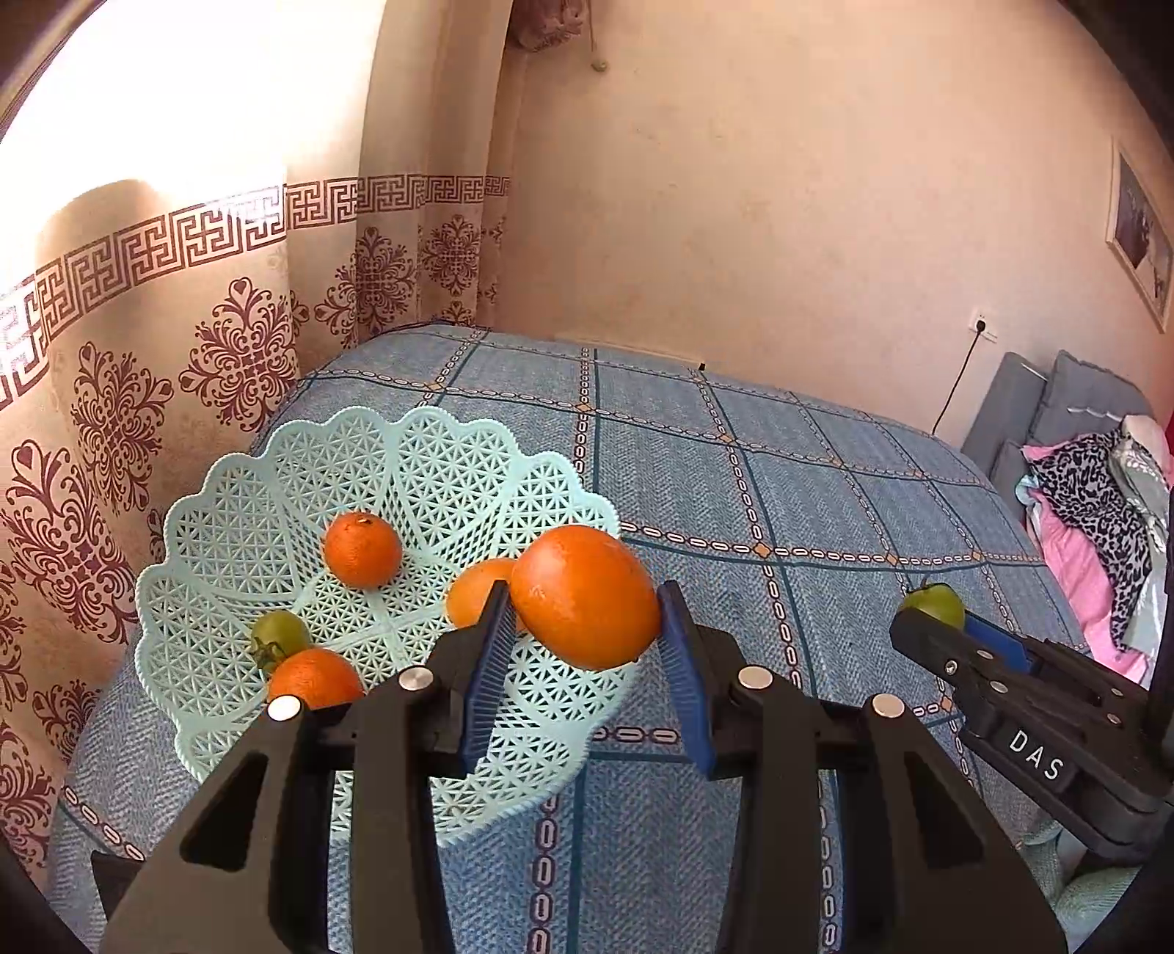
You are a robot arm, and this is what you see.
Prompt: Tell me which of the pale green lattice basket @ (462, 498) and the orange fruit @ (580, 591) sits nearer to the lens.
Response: The orange fruit, it seems.

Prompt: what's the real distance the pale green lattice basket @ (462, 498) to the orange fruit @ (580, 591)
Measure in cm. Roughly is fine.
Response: Looks like 16cm.

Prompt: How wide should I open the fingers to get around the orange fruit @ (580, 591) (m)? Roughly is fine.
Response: I'd estimate 0.04m.

